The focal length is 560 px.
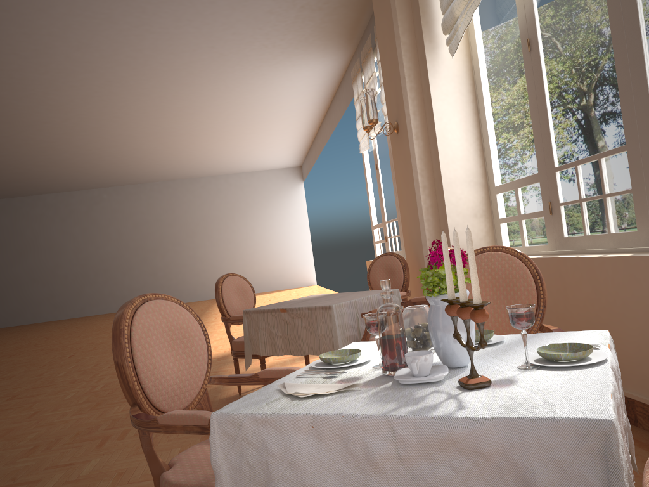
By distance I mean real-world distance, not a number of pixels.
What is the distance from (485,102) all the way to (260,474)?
361cm

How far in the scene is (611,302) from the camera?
269 cm

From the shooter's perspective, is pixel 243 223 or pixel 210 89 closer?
pixel 210 89

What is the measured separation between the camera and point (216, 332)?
8673mm

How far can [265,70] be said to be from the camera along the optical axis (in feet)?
29.4

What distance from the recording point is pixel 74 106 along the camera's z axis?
9472 millimetres

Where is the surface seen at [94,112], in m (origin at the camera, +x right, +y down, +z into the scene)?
(-4.08, -2.44, 9.97)

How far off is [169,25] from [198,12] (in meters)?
0.48

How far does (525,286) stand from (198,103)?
9.13m

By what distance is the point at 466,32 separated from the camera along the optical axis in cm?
426

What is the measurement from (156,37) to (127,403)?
4.78 metres

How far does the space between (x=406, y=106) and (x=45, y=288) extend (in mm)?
16472

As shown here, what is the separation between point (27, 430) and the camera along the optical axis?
404 centimetres

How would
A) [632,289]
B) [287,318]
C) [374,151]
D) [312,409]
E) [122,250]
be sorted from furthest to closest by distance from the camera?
[122,250], [374,151], [287,318], [632,289], [312,409]

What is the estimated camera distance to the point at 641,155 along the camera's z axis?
8.44ft

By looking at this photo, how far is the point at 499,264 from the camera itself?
7.11 ft

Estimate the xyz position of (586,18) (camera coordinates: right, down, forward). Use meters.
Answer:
(1.33, -1.17, 2.85)

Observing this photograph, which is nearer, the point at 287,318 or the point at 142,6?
the point at 287,318

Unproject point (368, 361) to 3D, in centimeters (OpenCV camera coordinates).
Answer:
(12, 30, 153)

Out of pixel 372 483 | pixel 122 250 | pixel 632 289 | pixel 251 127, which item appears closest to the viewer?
pixel 372 483

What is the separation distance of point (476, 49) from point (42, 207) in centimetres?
1691

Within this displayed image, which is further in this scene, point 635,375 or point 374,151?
point 374,151

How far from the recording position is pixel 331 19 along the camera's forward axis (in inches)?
288
